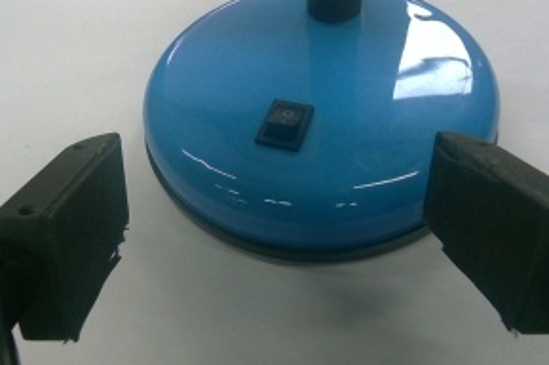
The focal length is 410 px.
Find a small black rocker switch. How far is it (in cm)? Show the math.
Location: (283, 124)
Endpoints: (266, 118), (304, 131)
Size in pixels = sqrt((304 - 266)^2 + (131 - 118)^2) = 40 px
True size: about 1.4 cm
Depth = focal length * true size / size in pixels = 410 * 1.4 / 40 = 14.3 cm
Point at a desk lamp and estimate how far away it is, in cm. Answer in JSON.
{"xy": [320, 153], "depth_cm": 13.7}
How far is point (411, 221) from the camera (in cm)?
13.2
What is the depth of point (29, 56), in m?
0.24
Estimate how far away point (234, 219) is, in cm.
13.8
